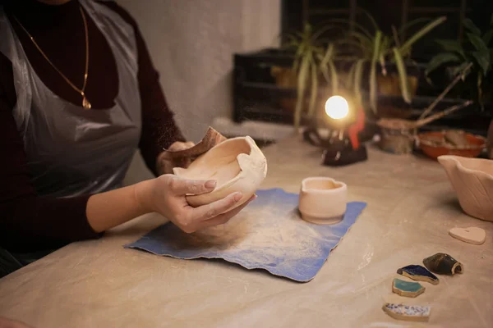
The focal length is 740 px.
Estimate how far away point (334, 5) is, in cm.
213.1
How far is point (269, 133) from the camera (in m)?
2.042
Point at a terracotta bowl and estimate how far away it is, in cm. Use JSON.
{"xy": [450, 149], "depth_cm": 154.7}
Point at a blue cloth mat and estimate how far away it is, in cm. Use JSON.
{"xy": [259, 238], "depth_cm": 117.4}
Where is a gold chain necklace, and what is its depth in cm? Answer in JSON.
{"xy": [79, 90], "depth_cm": 143.6}
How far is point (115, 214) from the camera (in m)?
1.204
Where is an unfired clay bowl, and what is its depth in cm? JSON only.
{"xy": [228, 170], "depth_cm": 119.0}
